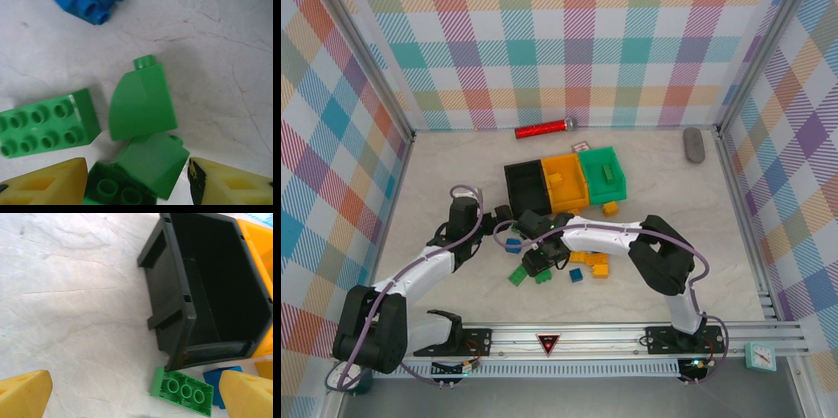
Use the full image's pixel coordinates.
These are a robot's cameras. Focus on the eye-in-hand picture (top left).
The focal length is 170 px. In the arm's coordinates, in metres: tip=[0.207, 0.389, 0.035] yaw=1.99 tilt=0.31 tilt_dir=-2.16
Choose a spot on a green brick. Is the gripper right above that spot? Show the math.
Green brick: at (149, 160)
Going straight down, the gripper lands at: (137, 166)
Gap right in the picture ≈ 0.007 m
Gap up in the picture ≈ 0.006 m
Picture right, in the arm's axes = (cos(yaw), sin(yaw)) = (cos(1.99), sin(1.99)) = (-0.407, 0.913)
Picture up, in the arm's axes = (-sin(yaw), cos(yaw)) = (-0.913, -0.407)
Move = gap right * picture right + gap up * picture up = 0.007 * (-0.407, 0.913) + 0.006 * (-0.913, -0.407) = (-0.008, 0.004) m
Goal = tip + move = (0.207, 0.389) + (-0.008, 0.004) = (0.199, 0.393) m
Distance to move = sqrt((-0.008)^2 + 0.004^2) = 0.009 m
Lined up (within 0.02 m)? 0.009 < 0.02, so yes
